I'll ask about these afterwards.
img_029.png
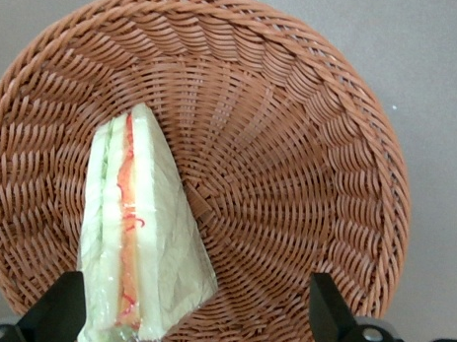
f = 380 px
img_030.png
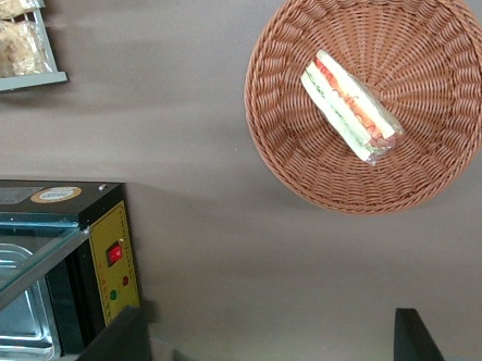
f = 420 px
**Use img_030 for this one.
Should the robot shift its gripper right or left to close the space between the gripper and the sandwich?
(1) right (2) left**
(1)

